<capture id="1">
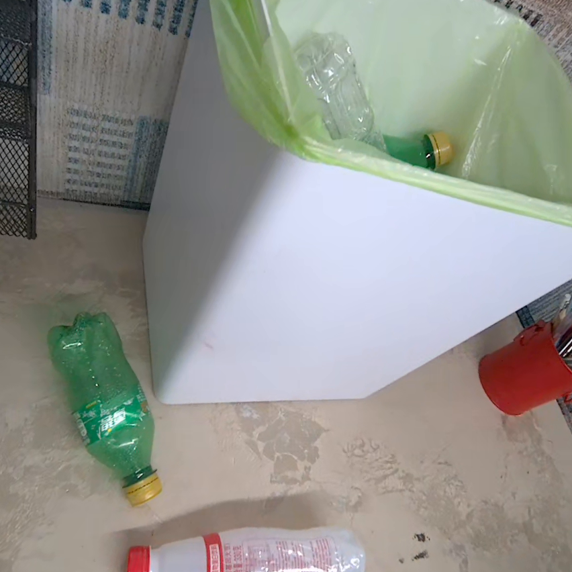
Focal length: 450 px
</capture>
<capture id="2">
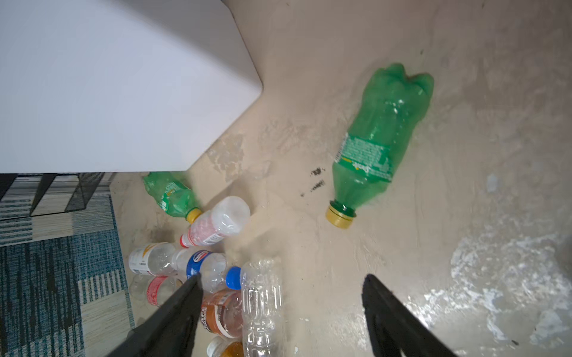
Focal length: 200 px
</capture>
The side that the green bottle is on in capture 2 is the right.
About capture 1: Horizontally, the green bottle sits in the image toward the left.
